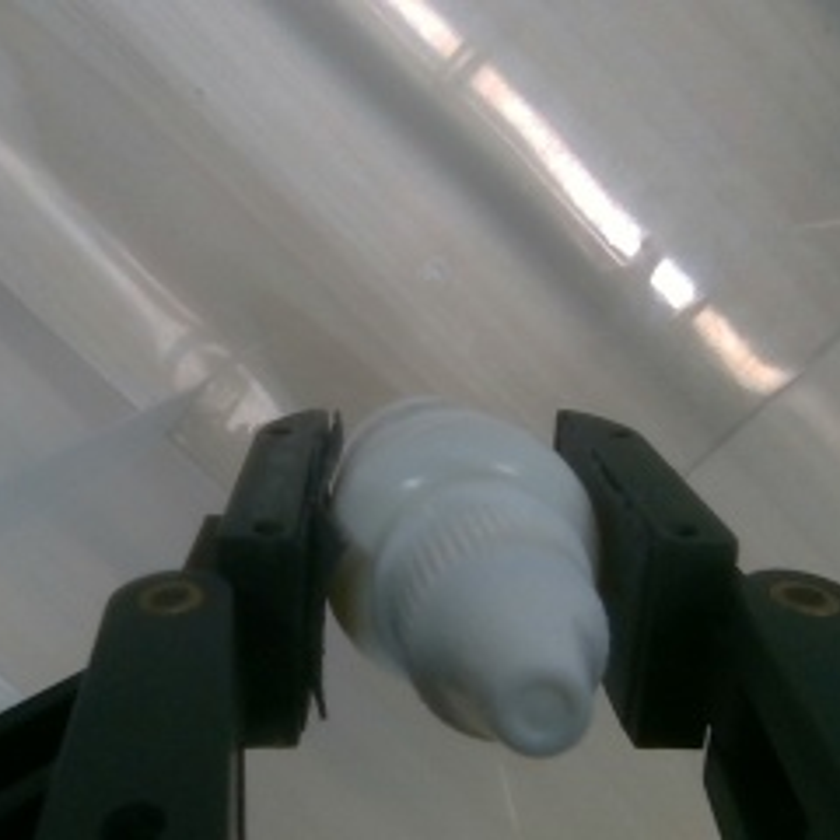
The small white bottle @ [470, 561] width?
28 mm
